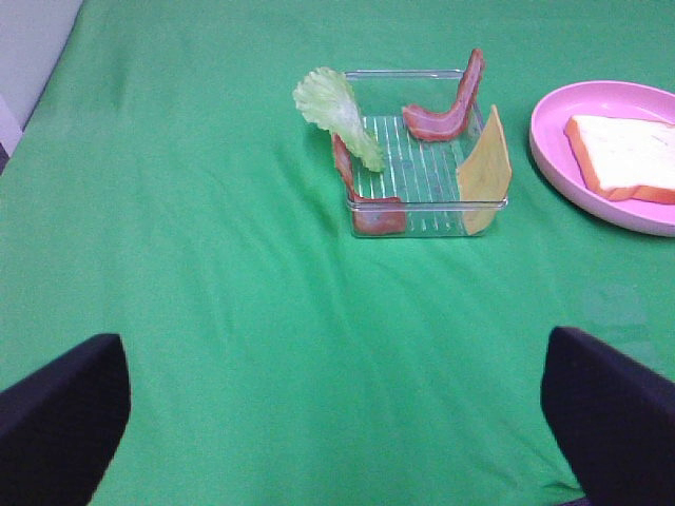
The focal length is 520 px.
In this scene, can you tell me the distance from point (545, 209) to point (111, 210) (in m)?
0.398

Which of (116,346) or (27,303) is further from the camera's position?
(27,303)

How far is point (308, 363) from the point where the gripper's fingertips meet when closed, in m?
0.271

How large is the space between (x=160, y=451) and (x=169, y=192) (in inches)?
9.33

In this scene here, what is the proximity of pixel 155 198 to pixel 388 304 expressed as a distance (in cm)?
23.7

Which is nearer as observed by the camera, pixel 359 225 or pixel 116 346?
pixel 116 346

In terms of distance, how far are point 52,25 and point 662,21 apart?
78.1cm

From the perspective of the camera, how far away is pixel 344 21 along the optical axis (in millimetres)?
693

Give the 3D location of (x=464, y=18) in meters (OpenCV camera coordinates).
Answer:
(0.173, -0.284, 0.704)

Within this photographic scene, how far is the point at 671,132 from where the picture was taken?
1.691ft

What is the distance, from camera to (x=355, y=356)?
0.387m

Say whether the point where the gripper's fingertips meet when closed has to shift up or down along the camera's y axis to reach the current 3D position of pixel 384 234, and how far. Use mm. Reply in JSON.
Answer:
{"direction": "up", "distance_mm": 27}

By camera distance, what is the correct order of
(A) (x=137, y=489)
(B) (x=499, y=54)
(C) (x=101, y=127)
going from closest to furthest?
1. (A) (x=137, y=489)
2. (C) (x=101, y=127)
3. (B) (x=499, y=54)

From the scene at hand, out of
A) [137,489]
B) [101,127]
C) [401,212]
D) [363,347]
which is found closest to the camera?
[137,489]

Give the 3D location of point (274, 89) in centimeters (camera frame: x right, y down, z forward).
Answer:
(-6.9, -16.1, 59.7)

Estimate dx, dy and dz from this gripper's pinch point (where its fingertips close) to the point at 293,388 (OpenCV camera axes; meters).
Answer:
(-0.029, 0.081, 0.250)

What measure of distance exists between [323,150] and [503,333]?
25.1 centimetres

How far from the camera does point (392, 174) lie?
0.511 metres

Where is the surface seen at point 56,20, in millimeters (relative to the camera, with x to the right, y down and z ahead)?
(-334, -251, 630)

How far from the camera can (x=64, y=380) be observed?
0.309 feet

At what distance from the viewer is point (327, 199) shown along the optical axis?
0.488 m

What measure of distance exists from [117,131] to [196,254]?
7.54 inches

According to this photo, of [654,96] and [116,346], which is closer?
[116,346]

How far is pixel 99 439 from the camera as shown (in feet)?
0.350

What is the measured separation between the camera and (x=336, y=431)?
35.3 cm

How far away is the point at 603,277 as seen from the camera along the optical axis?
43.7 cm

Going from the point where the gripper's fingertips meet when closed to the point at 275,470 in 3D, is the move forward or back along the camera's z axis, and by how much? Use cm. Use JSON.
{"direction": "forward", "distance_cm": 21.6}
